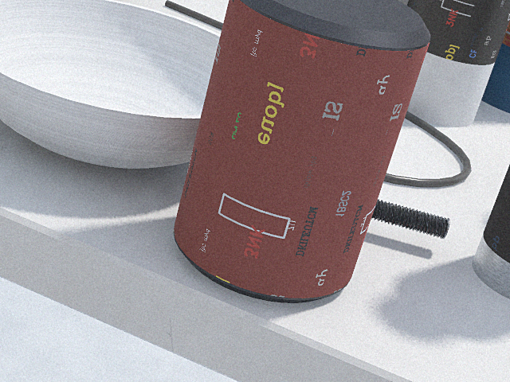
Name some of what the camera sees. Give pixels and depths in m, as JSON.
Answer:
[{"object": "bowl", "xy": [105, 72], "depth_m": 0.537}]

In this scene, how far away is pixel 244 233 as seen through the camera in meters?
0.386

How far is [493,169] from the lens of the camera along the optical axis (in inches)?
23.01

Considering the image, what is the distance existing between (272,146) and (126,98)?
0.179 meters

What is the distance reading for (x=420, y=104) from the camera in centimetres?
62.4

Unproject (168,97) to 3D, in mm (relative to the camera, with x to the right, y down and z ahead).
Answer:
(-43, -47, 532)

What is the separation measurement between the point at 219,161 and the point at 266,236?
3.2cm

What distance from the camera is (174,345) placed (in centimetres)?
40.4

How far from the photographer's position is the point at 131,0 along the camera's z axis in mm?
699

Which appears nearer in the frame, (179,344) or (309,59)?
(309,59)

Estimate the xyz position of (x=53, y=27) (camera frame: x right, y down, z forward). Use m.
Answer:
(-0.100, -0.082, 0.530)

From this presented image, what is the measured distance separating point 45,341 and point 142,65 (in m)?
1.191

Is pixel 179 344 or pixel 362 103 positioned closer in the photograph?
pixel 362 103

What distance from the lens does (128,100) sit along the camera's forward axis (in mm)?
531

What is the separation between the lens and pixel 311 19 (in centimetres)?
35.3

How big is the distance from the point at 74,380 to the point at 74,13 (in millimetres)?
1135

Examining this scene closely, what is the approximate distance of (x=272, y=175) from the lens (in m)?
0.374

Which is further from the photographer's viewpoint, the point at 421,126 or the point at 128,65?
the point at 421,126
